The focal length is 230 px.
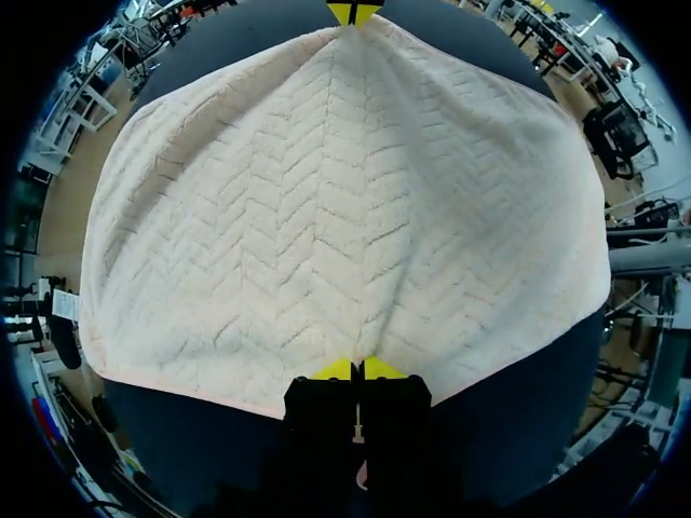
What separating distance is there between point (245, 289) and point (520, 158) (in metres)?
0.233

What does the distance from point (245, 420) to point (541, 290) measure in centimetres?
24.9

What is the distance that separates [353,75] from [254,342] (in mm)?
208

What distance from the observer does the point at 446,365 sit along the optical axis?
0.130m

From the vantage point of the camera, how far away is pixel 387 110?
131mm

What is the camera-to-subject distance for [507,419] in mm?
142

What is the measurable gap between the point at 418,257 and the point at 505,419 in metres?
0.180

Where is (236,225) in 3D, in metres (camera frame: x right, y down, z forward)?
(-0.072, -0.026, 0.126)

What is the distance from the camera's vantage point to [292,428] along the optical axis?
2.45 inches

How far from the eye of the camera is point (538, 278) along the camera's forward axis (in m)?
0.138

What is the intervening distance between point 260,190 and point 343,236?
60 millimetres

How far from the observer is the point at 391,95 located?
132mm

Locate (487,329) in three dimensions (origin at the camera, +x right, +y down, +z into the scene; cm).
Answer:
(9.2, 4.3, 13.5)

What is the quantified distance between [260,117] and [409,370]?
0.646 ft

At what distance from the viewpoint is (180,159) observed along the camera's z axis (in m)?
0.120

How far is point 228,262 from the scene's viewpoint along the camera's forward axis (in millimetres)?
126

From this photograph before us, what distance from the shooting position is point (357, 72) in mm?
136

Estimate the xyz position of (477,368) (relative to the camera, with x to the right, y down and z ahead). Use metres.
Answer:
(0.086, 0.070, 0.132)
